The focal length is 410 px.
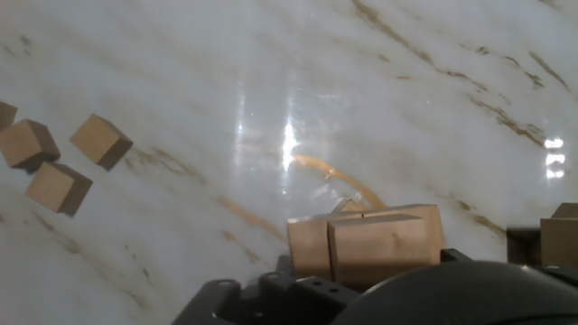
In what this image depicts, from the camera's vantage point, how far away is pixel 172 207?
35.6 centimetres

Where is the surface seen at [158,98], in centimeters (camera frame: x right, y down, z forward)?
(-12.1, -5.8, 36.4)

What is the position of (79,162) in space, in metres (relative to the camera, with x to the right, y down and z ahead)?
(-0.188, -0.002, 0.358)

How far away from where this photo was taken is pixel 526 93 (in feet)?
1.214

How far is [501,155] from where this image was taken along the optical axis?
1.197 ft

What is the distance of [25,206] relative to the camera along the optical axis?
1.162ft

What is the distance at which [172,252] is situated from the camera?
13.91 inches

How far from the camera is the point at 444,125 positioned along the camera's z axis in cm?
36.6

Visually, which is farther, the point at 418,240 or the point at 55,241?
the point at 55,241

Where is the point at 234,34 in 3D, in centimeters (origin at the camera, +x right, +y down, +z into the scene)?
(-5.5, -11.7, 37.0)

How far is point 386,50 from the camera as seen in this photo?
37.1 centimetres

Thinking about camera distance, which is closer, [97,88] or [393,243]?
[393,243]

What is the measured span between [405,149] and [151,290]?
9.95 inches

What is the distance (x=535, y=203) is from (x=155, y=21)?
1.229 feet

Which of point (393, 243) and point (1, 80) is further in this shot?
point (1, 80)

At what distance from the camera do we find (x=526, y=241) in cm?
35.9

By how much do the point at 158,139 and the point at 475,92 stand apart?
0.286m

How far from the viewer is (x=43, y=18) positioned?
14.46 inches

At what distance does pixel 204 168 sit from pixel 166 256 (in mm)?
83

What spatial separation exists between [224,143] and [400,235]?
0.196m

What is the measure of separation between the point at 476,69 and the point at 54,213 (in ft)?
1.290
